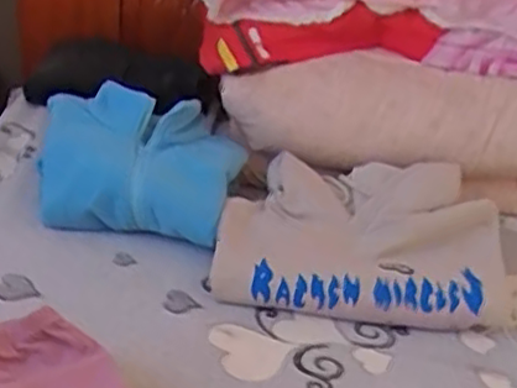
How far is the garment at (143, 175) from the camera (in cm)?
107.5
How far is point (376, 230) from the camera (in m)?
0.928
